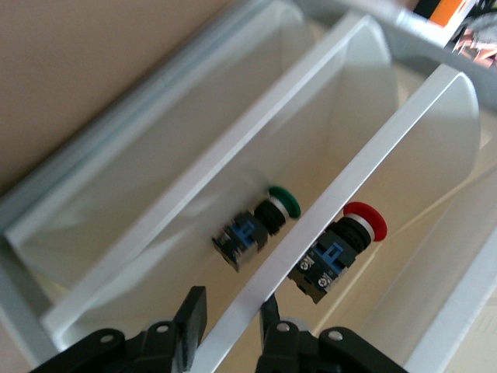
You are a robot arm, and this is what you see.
Query: how much sideways and how much vertical for the gripper to target the red-capped button at (347, 245)
Roughly is fine.
Result: That's 0.08 metres to the right and 0.01 metres up.
Query: How far should I advance the hand so its fingertips are level with the green-capped button at (260, 224)? Roughly is fine.
Result: The green-capped button at (260, 224): 0.09 metres.
Query: remaining gripper advance to the red-capped button at (347, 245)? Roughly is fine.
Result: Close to 0.07 metres.
Query: Is the green-capped button at (260, 224) leftwards compared to the claw?
Result: no
